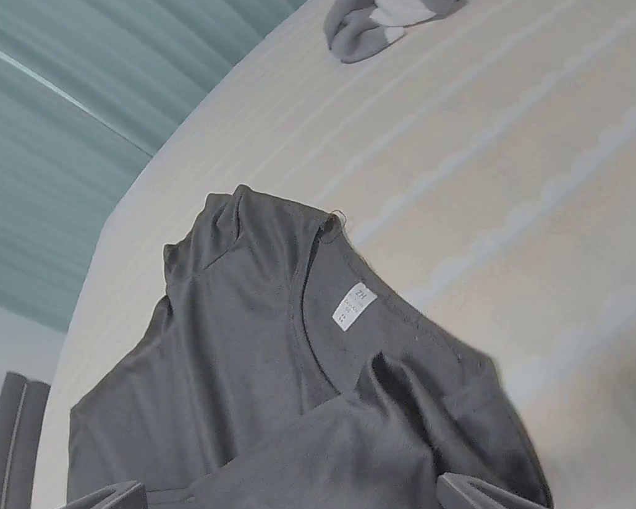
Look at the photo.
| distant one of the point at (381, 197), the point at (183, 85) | the point at (183, 85) |
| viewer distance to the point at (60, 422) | 52.1 centimeters |
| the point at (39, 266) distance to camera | 168.3 centimeters |
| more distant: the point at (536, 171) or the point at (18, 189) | the point at (18, 189) |
